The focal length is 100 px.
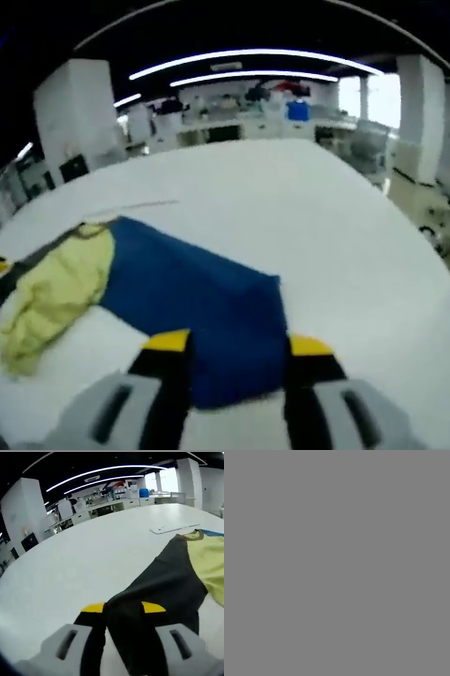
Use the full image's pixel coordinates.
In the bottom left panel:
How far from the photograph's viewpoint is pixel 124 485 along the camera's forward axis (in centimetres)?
495.1

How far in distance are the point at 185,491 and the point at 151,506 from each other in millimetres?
3931

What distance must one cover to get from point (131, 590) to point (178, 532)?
0.965 feet

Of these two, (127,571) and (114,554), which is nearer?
(127,571)

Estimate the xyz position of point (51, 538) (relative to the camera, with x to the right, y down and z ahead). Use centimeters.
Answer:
(-54.2, -21.2, 72.7)

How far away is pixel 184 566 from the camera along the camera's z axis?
0.563 feet

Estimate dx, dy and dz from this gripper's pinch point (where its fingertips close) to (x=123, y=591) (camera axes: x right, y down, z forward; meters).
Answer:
(0.009, 0.003, 0.050)

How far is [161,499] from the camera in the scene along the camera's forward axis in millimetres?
2284

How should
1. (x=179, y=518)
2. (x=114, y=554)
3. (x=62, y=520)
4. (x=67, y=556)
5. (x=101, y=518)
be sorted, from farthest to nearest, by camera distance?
(x=62, y=520), (x=101, y=518), (x=179, y=518), (x=67, y=556), (x=114, y=554)

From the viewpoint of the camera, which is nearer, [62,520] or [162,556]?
[162,556]

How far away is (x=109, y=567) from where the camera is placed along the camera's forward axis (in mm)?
244

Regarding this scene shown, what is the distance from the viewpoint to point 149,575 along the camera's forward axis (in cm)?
18.7

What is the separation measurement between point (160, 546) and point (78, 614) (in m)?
0.265

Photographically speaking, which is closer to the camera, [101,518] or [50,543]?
[50,543]

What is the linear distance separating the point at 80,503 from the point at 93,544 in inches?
78.23

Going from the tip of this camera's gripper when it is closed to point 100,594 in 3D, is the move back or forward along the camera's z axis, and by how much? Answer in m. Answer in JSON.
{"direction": "forward", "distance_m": 0.063}

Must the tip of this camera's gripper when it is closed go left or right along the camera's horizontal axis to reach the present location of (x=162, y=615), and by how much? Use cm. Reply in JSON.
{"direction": "right", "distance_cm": 3.5}

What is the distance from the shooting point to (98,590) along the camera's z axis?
197mm

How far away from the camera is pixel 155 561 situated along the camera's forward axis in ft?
0.700

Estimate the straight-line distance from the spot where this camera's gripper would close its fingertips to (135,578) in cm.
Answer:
8.1

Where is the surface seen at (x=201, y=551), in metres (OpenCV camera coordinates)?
(0.237, -0.031, 0.180)

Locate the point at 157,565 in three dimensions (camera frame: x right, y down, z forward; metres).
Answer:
(0.102, 0.003, 0.202)

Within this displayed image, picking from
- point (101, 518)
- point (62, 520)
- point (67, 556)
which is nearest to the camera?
point (67, 556)

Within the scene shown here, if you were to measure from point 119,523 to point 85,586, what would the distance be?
1.333 feet

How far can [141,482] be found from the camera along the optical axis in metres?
4.713

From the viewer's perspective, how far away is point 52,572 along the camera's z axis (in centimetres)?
30.1

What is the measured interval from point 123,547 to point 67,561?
0.653 ft
